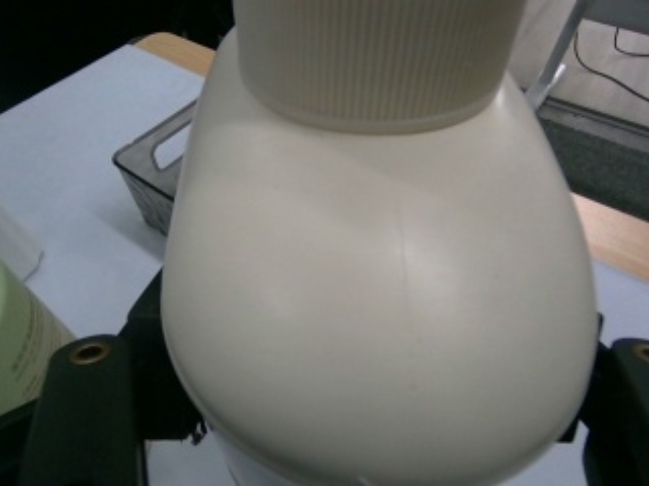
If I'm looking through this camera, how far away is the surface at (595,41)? 178.2 cm.
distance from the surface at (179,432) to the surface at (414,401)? 4.7 cm.
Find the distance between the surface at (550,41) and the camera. 178.9 cm.
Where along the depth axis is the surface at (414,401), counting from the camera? 5.6 cm.
